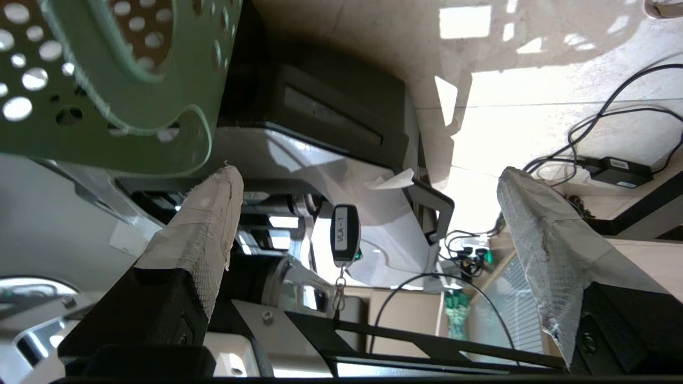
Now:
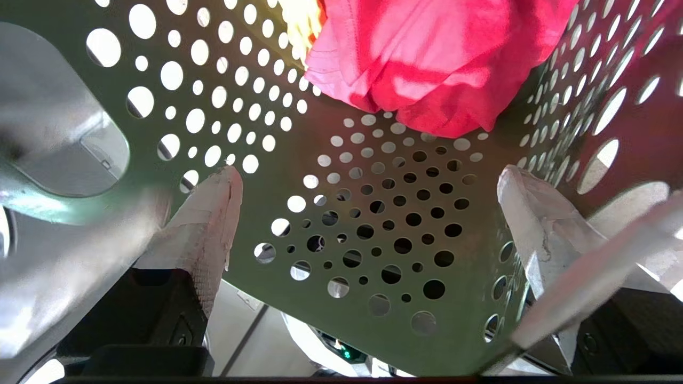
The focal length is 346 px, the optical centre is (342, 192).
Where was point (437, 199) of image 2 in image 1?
out of view
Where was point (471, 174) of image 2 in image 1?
out of view
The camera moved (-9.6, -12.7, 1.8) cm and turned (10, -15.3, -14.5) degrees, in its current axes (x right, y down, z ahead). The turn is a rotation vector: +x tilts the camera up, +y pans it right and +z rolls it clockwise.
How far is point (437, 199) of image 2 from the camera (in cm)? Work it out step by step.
In image 1: out of view, so can't triangulate
Depth by eye ≈ 26.1 cm
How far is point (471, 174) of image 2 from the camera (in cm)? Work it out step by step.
In image 1: out of view, so can't triangulate
Depth by eye ≈ 26.8 cm
